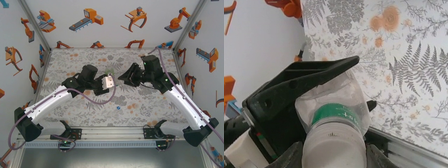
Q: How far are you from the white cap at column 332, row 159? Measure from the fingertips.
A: Approx. 16 millimetres
